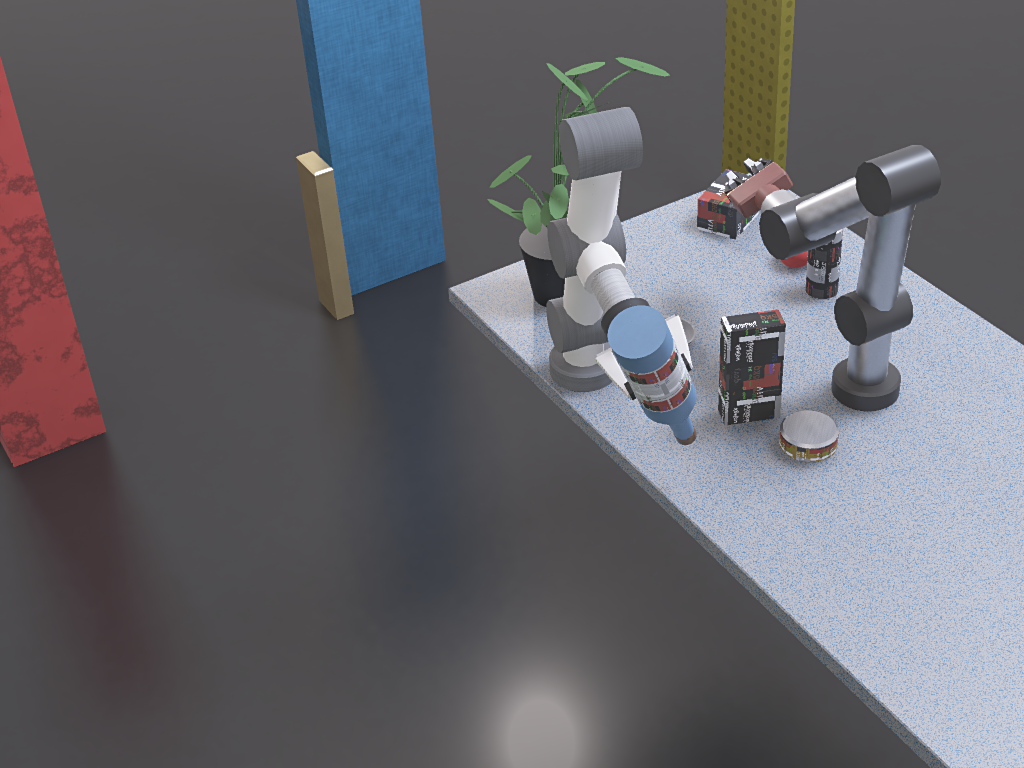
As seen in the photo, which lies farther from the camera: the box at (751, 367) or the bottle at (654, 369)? The box sits farther back.
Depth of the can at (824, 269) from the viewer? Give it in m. About 2.56 m from the camera.
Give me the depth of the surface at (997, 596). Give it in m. Approximately 2.06 m.
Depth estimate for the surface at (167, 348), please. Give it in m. 3.87 m, roughly.
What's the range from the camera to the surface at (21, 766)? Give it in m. It's 2.88 m away.
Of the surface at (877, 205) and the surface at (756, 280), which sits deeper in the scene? The surface at (756, 280) is more distant.
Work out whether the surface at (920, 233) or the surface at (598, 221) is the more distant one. That's the surface at (920, 233).
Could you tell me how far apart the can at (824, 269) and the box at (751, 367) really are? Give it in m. That's roughly 0.34 m.
